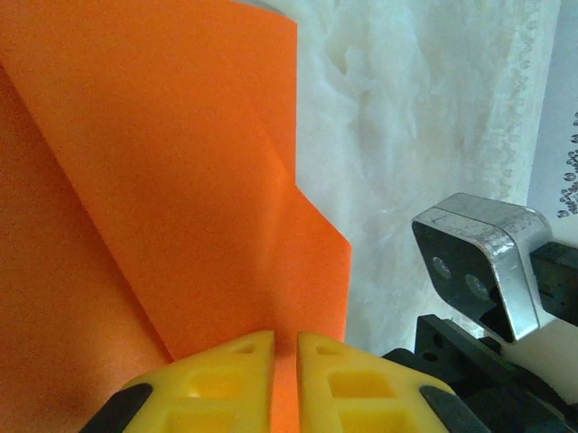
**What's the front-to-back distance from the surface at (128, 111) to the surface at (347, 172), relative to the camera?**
6.5 centimetres

